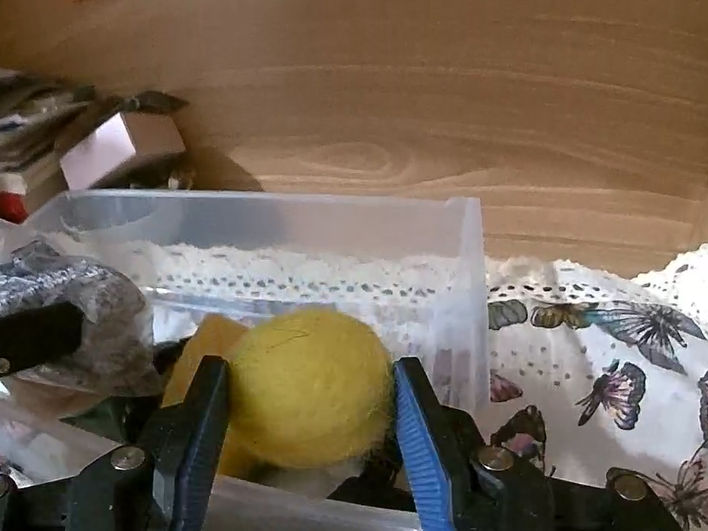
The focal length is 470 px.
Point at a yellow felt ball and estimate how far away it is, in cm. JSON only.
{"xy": [312, 385], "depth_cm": 10.6}
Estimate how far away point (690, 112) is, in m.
0.226
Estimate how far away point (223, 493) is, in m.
0.098
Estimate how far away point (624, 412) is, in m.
0.167
